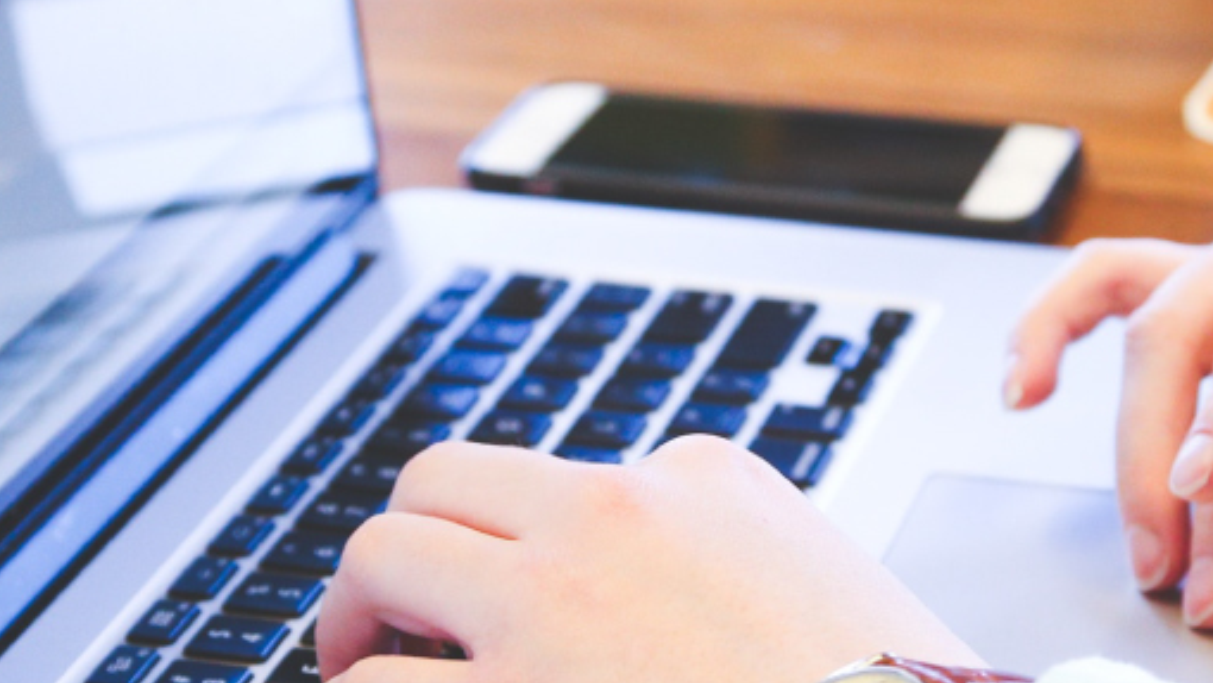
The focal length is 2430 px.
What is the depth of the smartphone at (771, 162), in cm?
85.6
